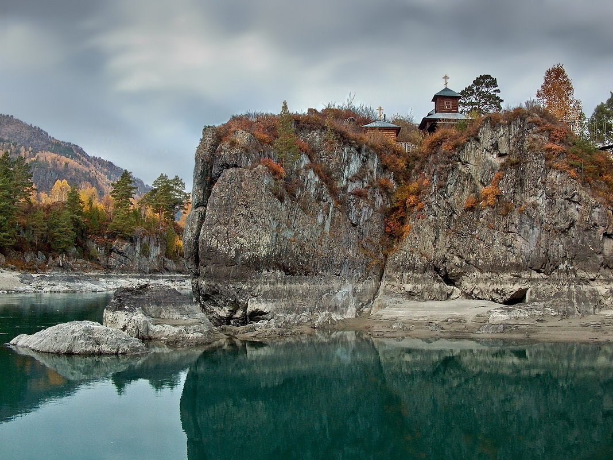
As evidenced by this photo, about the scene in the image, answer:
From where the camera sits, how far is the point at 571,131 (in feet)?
149

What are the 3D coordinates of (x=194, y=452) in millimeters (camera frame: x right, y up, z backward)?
(-3964, -7908, -17125)

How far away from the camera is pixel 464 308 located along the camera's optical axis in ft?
131

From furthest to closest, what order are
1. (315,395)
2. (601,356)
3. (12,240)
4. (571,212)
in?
(12,240)
(571,212)
(601,356)
(315,395)

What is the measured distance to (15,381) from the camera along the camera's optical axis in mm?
23625

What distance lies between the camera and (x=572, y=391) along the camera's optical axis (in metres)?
23.0

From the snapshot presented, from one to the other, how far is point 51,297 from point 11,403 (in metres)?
45.7

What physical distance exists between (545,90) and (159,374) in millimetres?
57794

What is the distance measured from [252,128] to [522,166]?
80.2 ft

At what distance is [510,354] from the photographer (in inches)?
1195

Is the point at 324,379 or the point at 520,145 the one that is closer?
the point at 324,379

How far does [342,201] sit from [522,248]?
16.1m

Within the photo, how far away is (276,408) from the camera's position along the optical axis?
21.8 metres

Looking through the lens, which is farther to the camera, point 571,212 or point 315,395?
point 571,212

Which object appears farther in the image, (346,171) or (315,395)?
(346,171)

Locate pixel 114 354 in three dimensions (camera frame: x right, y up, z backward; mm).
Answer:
(-11744, -7619, -29500)

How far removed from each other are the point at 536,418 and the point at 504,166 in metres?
28.9

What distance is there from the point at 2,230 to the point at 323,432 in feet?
251

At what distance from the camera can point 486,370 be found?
26.9 m

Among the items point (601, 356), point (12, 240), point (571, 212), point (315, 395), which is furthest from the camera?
point (12, 240)

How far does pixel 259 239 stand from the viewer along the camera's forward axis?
39.2 m

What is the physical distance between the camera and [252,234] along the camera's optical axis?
39125mm

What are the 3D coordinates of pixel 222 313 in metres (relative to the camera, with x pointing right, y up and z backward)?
(-6.82, -6.80, -39.41)
